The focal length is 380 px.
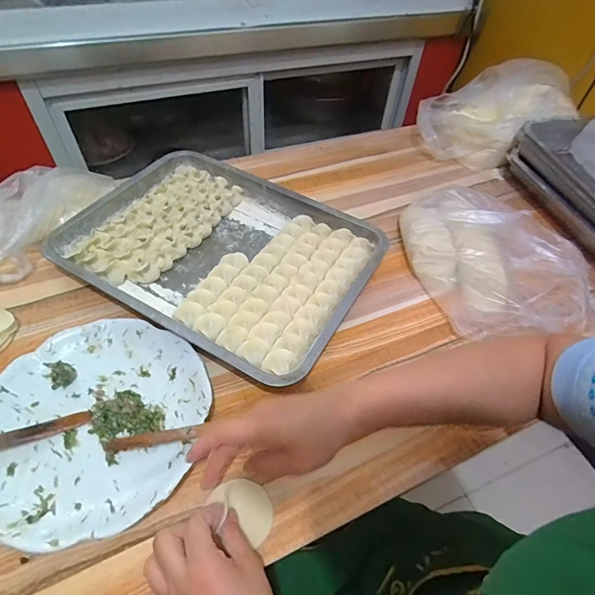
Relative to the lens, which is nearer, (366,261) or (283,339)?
(283,339)

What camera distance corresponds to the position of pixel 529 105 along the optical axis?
2.447 ft

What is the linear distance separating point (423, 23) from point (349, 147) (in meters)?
0.450

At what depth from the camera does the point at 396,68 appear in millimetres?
1045

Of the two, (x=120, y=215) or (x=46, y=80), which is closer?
(x=120, y=215)

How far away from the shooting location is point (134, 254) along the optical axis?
515 millimetres

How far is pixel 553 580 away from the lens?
202 mm

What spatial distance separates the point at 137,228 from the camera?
53.8 cm

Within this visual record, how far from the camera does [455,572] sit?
1.218ft

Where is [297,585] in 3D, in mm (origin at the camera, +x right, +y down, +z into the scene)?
(0, 362, 482)

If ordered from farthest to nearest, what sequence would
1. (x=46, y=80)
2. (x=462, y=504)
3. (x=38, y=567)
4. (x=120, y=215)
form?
1. (x=462, y=504)
2. (x=46, y=80)
3. (x=120, y=215)
4. (x=38, y=567)

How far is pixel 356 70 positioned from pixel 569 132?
59.4cm

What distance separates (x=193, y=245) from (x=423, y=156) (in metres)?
0.480

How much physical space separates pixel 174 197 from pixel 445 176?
1.600ft

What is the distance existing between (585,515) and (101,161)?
3.793 feet

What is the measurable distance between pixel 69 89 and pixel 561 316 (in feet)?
3.143

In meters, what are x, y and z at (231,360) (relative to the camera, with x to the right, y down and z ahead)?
(-0.069, 0.066, 0.402)

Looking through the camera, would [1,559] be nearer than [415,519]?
Yes

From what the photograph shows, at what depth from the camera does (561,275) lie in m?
0.520

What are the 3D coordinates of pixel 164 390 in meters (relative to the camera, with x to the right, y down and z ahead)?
(-0.141, 0.099, 0.406)

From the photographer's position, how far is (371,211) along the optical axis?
0.657m

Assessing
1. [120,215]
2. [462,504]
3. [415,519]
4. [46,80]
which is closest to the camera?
[415,519]

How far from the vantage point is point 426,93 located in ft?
3.865
